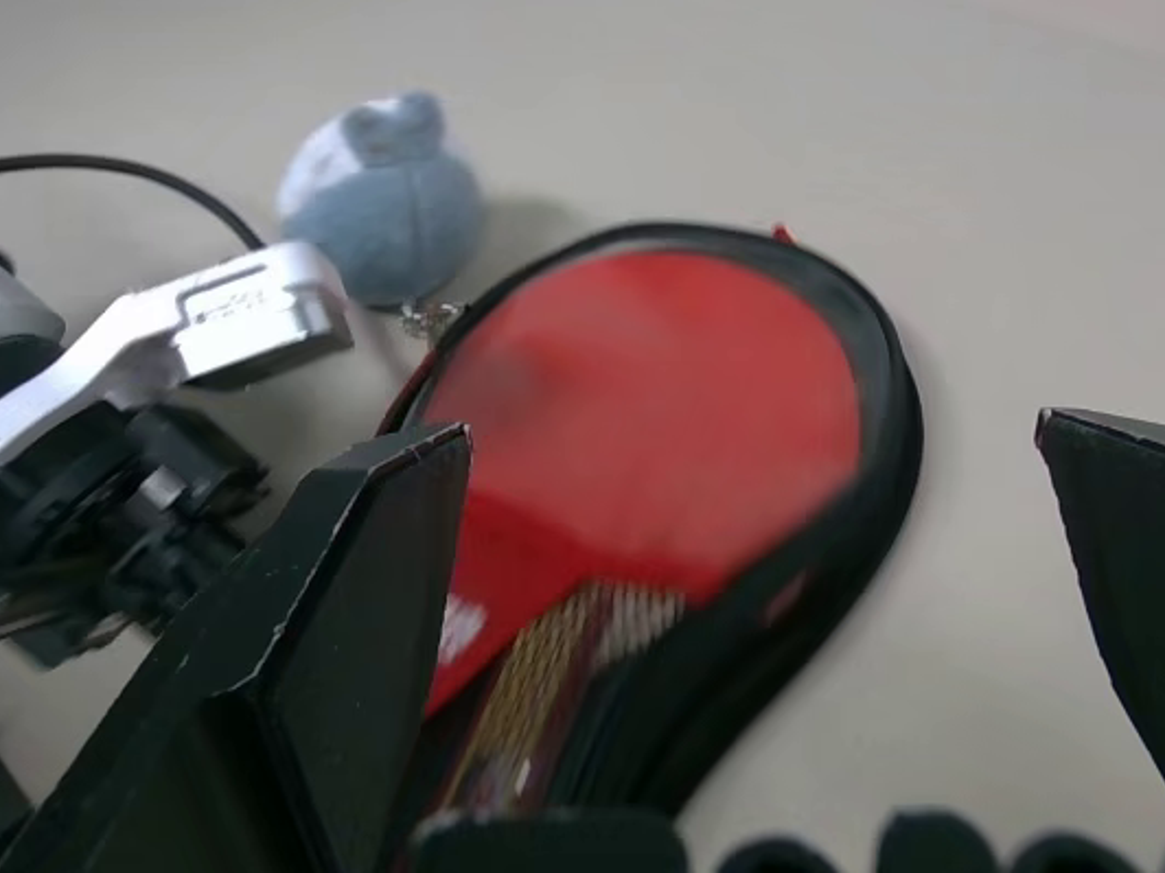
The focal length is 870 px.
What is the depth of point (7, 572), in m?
0.214
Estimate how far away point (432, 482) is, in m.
0.090
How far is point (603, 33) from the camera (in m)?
0.514
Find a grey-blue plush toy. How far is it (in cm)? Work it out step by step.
Location: (375, 189)
Edge pixels: (337, 119), (423, 298)
Size in pixels = sqrt((423 - 337)^2 + (298 - 119)^2) = 199 px
Actual size: about 7.7 cm
Depth = focal length * actual size / size in pixels = 870 * 7.7 / 199 = 33.7 cm
